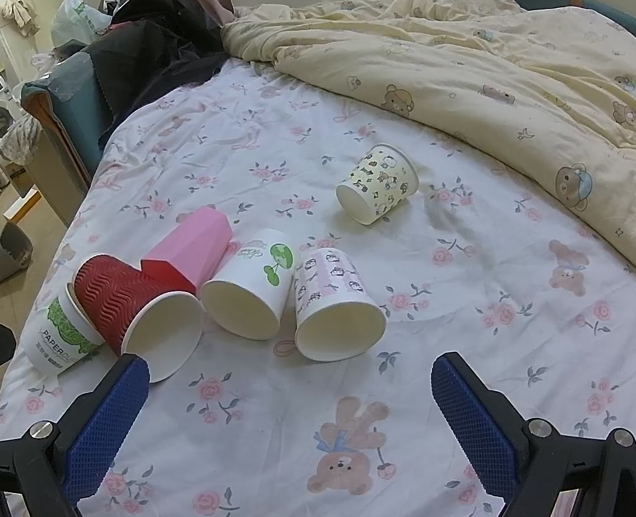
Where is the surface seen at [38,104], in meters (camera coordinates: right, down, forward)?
(-0.478, -0.272, 0.408)

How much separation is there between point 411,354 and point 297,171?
286 millimetres

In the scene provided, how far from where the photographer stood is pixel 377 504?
0.188 metres

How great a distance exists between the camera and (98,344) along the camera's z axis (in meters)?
0.278

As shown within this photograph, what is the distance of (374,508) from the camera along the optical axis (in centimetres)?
18.6

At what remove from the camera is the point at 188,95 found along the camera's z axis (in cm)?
66.1

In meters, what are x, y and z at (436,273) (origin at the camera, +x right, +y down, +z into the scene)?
(0.115, 0.014, 0.321)

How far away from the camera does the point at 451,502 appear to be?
0.179 meters

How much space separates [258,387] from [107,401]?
0.201 m

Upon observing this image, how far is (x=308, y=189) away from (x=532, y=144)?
0.942 feet

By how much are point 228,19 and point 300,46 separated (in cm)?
61.6

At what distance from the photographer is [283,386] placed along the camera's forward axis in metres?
0.264

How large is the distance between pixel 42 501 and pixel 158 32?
43.85 inches

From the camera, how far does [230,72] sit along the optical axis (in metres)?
0.763

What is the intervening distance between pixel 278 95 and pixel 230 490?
2.095ft

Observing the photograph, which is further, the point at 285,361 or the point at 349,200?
the point at 349,200

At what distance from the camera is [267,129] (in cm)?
53.1

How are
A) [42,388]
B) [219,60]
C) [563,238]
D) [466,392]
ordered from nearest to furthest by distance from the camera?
[466,392], [42,388], [563,238], [219,60]

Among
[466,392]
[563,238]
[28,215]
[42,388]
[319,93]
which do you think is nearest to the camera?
[466,392]

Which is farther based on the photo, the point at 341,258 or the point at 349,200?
the point at 349,200

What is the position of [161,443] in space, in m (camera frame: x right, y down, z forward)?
(-0.124, 0.151, 0.230)

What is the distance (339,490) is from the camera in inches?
7.86
